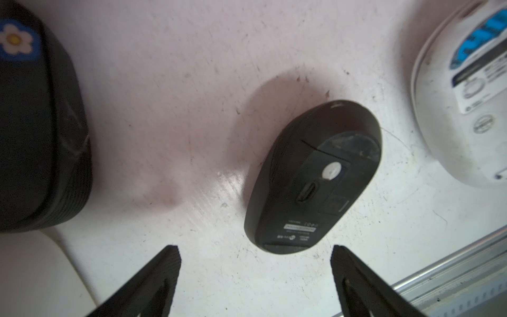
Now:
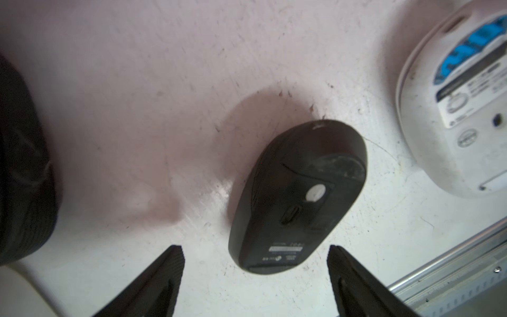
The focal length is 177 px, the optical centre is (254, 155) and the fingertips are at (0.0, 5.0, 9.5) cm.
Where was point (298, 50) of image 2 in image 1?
[317, 36]
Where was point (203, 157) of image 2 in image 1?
[223, 138]
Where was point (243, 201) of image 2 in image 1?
[260, 182]
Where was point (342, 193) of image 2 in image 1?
[357, 173]
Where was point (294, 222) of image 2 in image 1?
[310, 201]
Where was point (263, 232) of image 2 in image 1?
[279, 209]
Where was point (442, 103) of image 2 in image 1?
[458, 88]
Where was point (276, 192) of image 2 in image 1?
[294, 167]
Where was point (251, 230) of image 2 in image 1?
[268, 207]
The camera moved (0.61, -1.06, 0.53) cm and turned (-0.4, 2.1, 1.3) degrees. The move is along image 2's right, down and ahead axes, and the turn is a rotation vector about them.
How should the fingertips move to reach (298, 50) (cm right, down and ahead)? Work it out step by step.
Match in image 1: (317, 36)
Lens distortion: small, but non-square pixels can throw off triangulation
Estimated depth ≈ 8.7 cm
Right of the camera ≈ 2.2 cm
Down from the camera ≈ -4.9 cm
Offset = (right, down, depth) − fingertips = (2.2, -4.9, 8.7) − (0.0, 5.0, 9.5) = (2.2, -9.9, -0.8) cm
Would the fingertips close on that exact spot? no
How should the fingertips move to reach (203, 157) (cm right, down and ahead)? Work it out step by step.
Match in image 1: (223, 138)
Lens distortion: small, but non-square pixels can throw off triangulation
Estimated depth ≈ 9.8 cm
Right of the camera = (x − centre x) × depth / focal length = (203 − 254) × 9.8 / 177 = -2.8 cm
Down from the camera = (y − centre y) × depth / focal length = (157 − 155) × 9.8 / 177 = 0.1 cm
Offset = (right, down, depth) − fingertips = (-2.8, 0.1, 9.8) − (0.0, 5.0, 9.5) = (-2.8, -4.9, 0.3) cm
Would the fingertips close on that exact spot? no
